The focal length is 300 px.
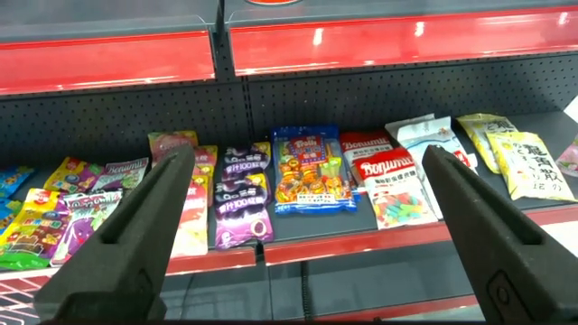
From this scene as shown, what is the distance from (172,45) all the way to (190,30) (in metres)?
0.020

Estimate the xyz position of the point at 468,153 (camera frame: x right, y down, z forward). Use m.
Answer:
(0.429, -0.043, 0.710)

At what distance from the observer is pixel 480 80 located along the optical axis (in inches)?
27.51

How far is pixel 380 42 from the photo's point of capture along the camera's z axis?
25.4cm

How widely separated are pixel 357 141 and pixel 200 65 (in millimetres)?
520

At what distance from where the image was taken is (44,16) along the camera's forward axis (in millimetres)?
256

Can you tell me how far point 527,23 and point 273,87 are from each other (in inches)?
17.62

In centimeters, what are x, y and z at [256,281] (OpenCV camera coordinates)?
(-10.8, 33.2, 87.4)

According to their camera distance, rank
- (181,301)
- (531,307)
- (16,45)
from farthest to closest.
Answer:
(181,301)
(16,45)
(531,307)

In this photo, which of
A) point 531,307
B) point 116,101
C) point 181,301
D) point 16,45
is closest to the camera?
point 531,307

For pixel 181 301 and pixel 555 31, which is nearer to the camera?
pixel 555 31

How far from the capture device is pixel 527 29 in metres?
0.262

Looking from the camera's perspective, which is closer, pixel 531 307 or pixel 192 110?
pixel 531 307

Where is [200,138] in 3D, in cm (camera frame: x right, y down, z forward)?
(-22.0, -7.7, 70.2)

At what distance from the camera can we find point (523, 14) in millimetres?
255

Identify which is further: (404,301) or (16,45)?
(404,301)

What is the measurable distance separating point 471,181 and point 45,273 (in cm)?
68.1

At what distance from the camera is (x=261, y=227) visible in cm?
55.9

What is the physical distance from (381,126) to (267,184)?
343 millimetres

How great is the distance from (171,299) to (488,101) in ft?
3.330

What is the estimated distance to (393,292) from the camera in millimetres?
888

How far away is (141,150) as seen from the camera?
703 mm

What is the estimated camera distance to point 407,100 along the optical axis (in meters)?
0.710
